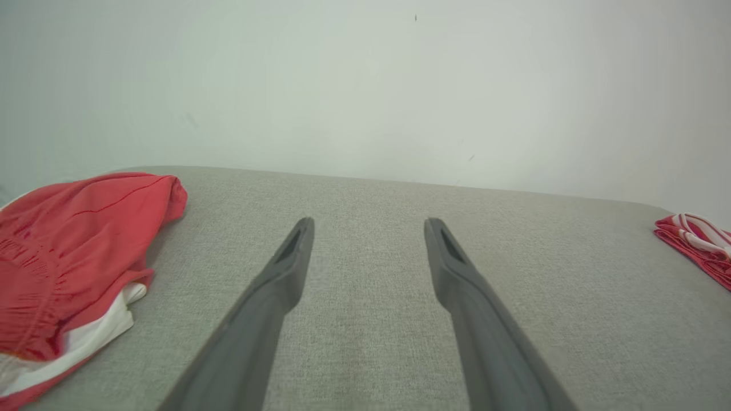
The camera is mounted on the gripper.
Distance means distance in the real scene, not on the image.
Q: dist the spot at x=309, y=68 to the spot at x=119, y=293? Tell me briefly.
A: I get 42.7 cm.
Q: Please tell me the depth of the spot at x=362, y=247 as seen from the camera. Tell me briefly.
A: It's roughly 26.5 cm from the lens.
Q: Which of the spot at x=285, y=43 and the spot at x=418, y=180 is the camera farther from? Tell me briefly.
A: The spot at x=418, y=180 is farther.
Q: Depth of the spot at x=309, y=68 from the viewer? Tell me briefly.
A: It's roughly 48.3 cm from the lens.
